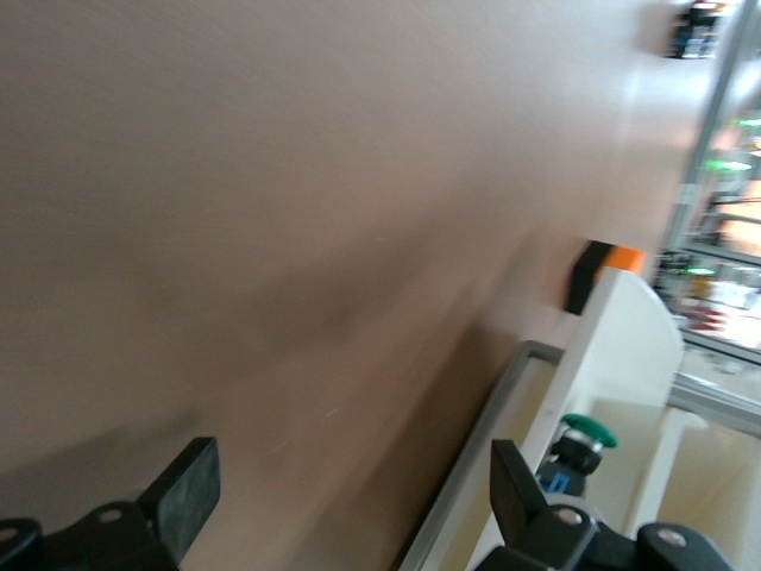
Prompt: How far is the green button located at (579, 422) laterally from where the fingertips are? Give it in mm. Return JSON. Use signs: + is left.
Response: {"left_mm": -163}

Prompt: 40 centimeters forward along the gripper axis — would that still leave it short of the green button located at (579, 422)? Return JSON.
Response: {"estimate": false}

